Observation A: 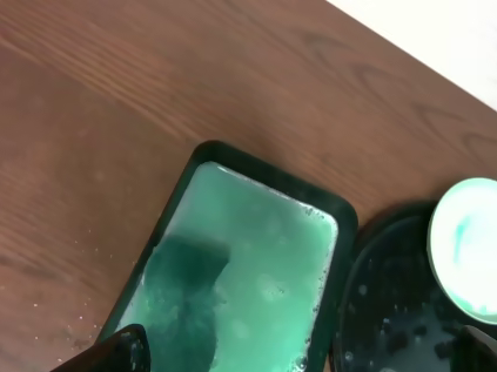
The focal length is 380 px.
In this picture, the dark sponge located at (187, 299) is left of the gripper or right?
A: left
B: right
A: left
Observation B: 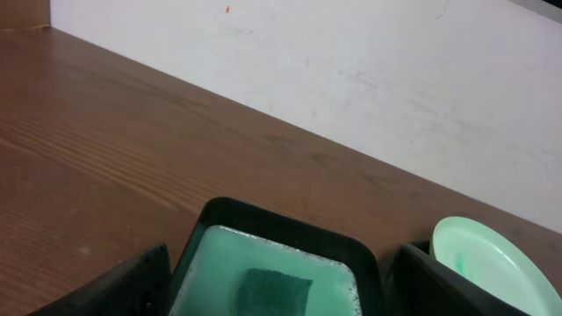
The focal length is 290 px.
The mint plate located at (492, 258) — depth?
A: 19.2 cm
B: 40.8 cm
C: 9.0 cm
B: 40.8 cm
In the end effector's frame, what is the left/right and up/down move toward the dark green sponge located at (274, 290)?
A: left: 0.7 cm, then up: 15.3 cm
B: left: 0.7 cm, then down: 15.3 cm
B: left: 0.7 cm, then down: 15.3 cm
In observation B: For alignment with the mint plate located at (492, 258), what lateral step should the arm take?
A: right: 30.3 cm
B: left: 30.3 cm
A: right: 30.3 cm
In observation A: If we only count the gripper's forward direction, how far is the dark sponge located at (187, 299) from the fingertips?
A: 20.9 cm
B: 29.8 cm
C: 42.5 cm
A: 20.9 cm
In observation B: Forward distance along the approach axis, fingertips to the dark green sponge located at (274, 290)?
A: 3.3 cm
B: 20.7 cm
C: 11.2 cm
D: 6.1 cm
C: 11.2 cm
